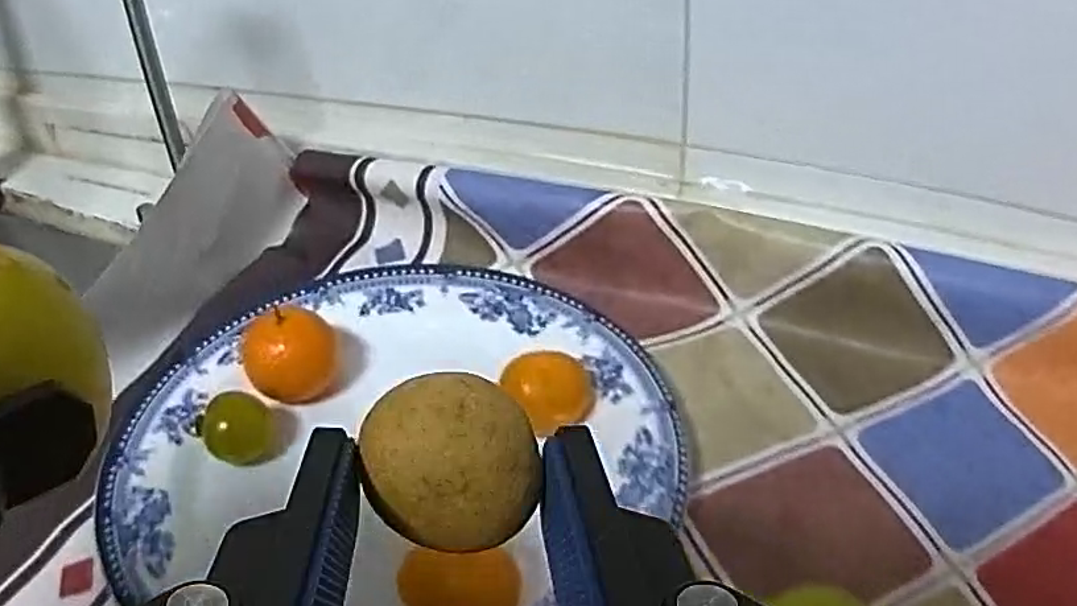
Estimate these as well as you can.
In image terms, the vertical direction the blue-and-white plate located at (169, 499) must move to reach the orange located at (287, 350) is up.
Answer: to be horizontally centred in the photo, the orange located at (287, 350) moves right.
